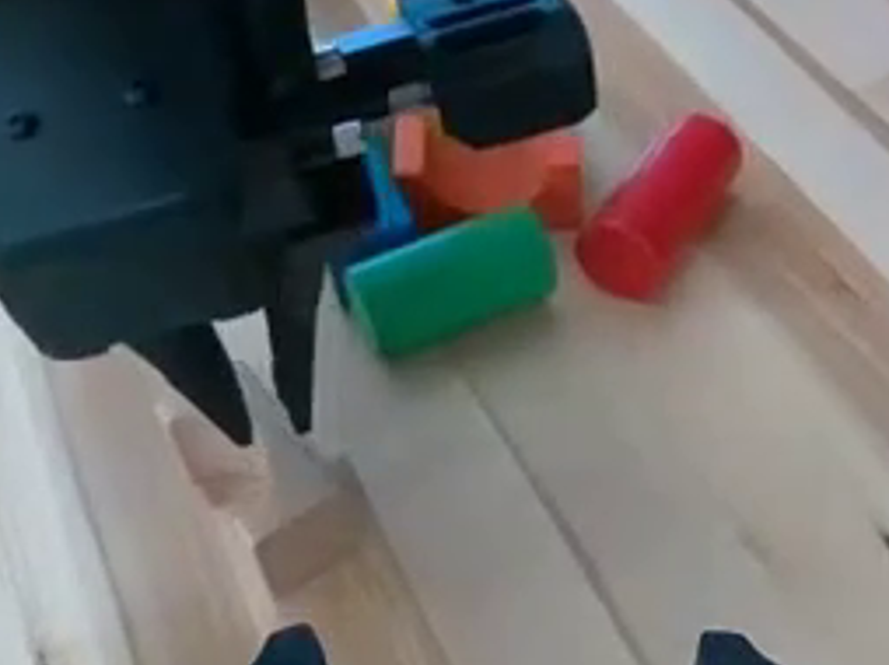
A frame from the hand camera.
The span of the red cylinder at x=659, y=201 along its longest direction is seven centimetres.
For the red cylinder at x=659, y=201, the width is three centimetres.
The z-distance from the camera to the green cylinder at x=449, y=278 is thirty-five centimetres.
